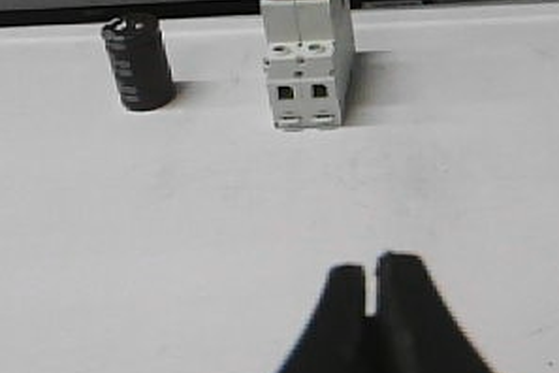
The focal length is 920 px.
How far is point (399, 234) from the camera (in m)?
0.40
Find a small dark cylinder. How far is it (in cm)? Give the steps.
Pixel: (132, 34)
Endpoints: (126, 16), (153, 108)
Apparent size = √((153 − 126)² + (108 − 16)²) = 96 px
True size ≈ 5.1 cm
Depth = focal length × true size / apparent size = 920 × 5.1 / 96 = 48.9 cm
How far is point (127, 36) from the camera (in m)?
0.48
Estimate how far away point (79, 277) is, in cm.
39.2
